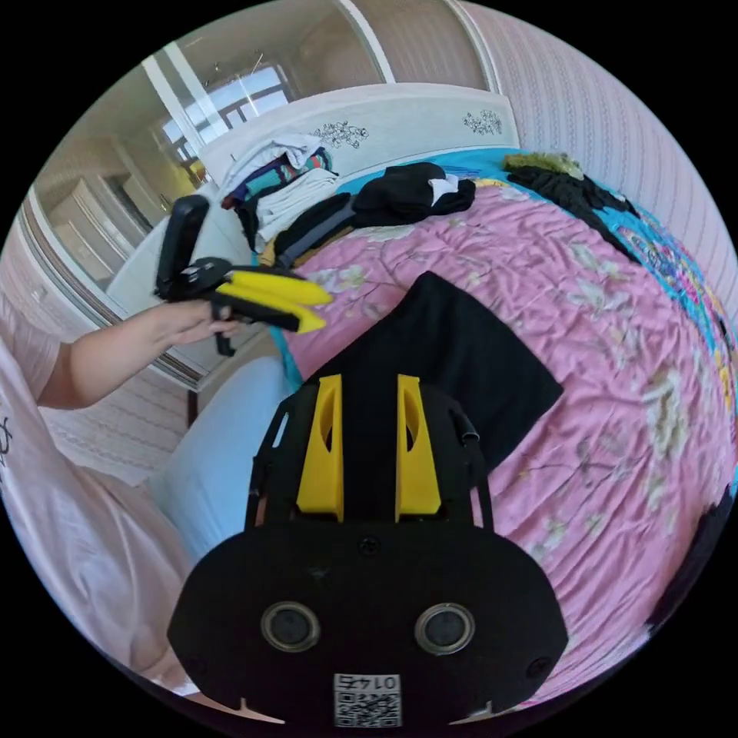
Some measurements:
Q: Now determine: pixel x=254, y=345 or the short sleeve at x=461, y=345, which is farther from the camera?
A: pixel x=254, y=345
